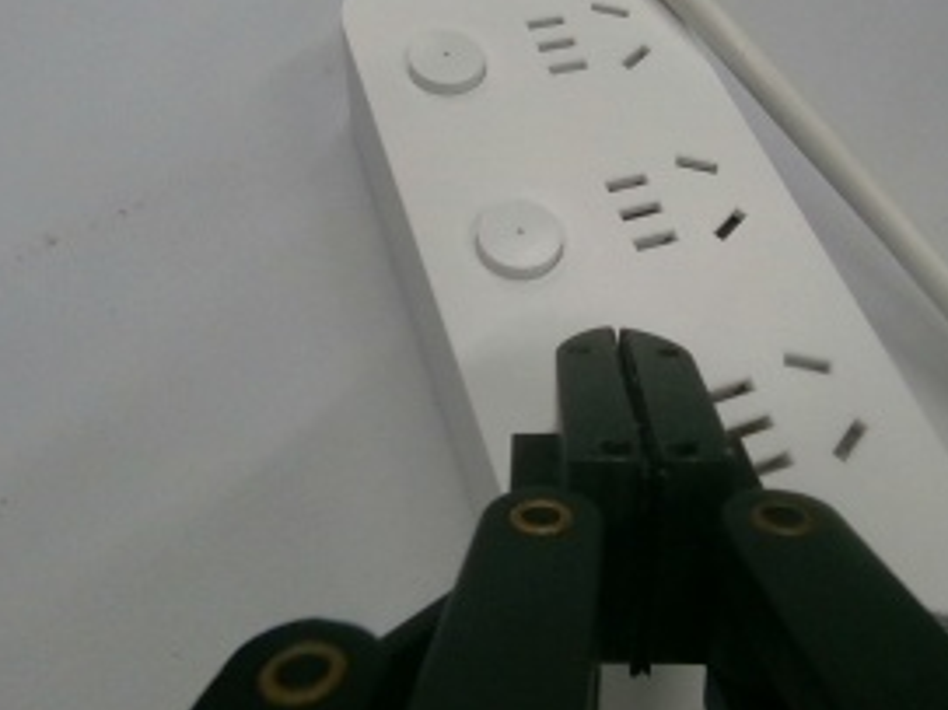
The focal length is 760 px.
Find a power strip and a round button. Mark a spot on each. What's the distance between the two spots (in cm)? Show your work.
Power strip: pixel (585, 208), depth ≈ 13.1 cm
Round button: pixel (519, 236), depth ≈ 12.4 cm
Gap in the image plane ≈ 1.3 cm
Depth gap = 13.1 − 12.4 = 0.7 cm
Straight-line distance = √(gap in the image plane² + depth gap²) = √(1.3² + 0.7²) = 1.5 cm
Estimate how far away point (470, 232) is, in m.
0.13
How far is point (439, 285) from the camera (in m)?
0.12
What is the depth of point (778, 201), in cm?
13.6
